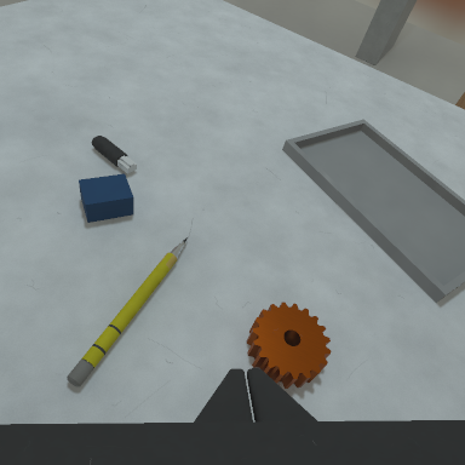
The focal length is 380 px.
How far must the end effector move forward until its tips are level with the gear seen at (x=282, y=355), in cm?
11.3 centimeters
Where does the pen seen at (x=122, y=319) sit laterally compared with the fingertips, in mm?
left by 77 millimeters
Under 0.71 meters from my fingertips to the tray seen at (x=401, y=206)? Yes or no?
yes
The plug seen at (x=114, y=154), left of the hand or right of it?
left
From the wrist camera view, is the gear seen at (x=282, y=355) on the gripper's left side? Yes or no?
no
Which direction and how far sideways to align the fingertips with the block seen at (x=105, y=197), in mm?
left by 104 millimeters
